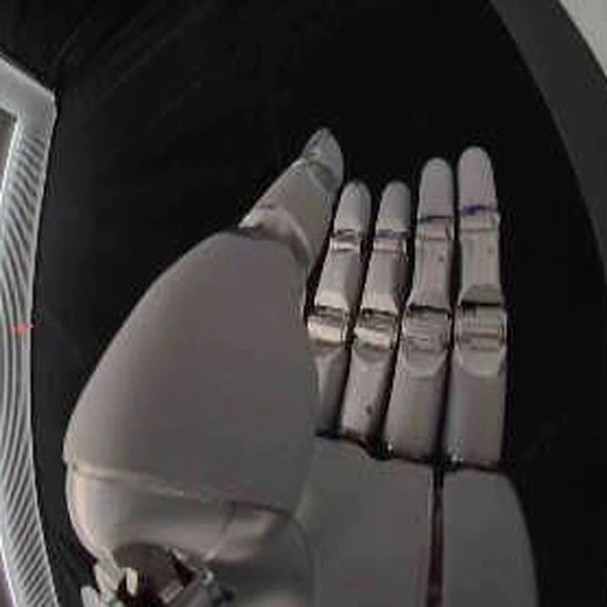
Please tell me the depth of pixel (335, 118) as seen from the camera. Tell me briefly. The z-distance from the camera to pixel (335, 118) is 624 millimeters.
Is the separation between pixel (512, 64) and the camera under 200 millimeters? Return a boolean. False
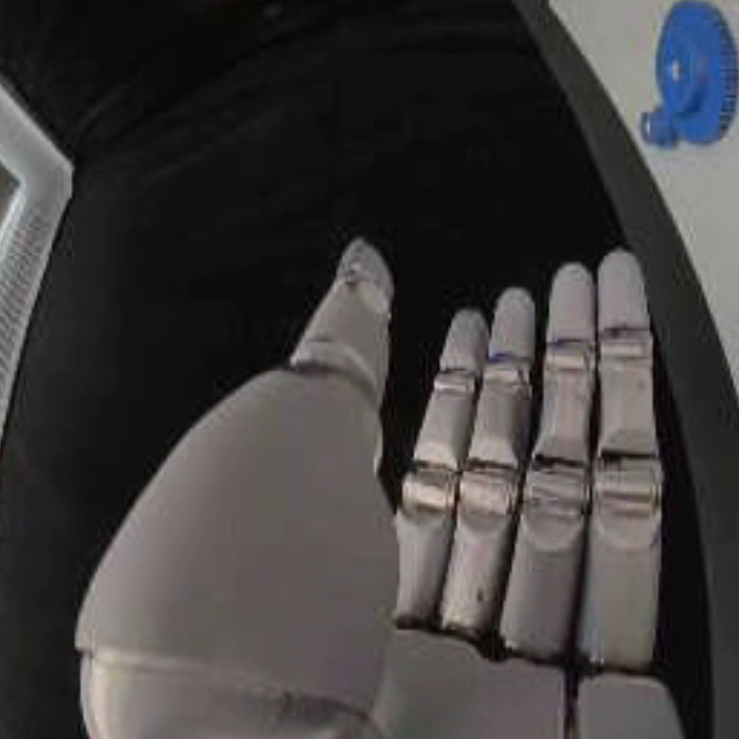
Please tell me the depth of pixel (96, 47) as seen from the camera. Tell me briefly. The z-distance from the camera to pixel (96, 47) is 1160 millimeters.
Is the separation between pixel (50, 125) and the camera under 600 millimeters? Return a boolean. False
